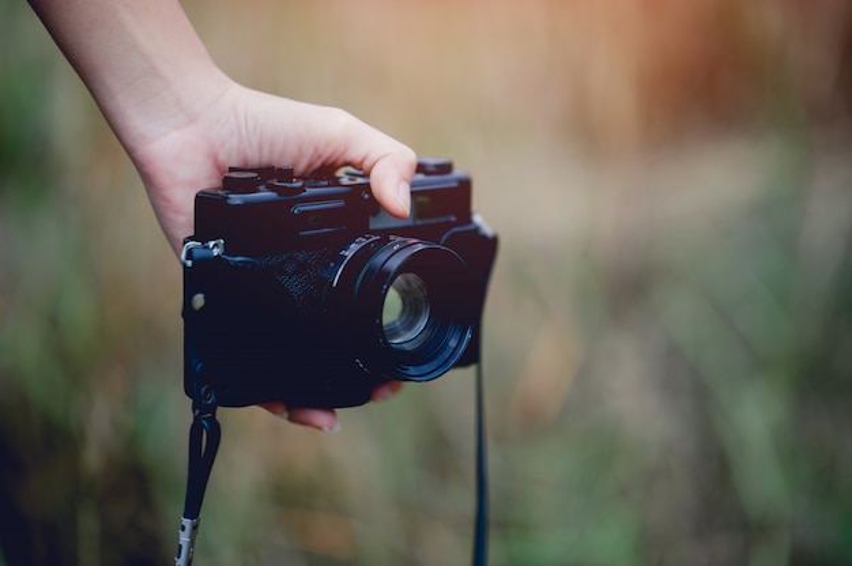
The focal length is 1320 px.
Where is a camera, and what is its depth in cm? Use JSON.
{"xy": [330, 286], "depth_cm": 50.4}
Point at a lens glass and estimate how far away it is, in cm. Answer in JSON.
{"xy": [404, 309], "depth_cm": 55.6}
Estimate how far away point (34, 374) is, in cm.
67.3
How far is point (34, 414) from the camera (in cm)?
67.7
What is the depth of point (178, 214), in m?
0.584
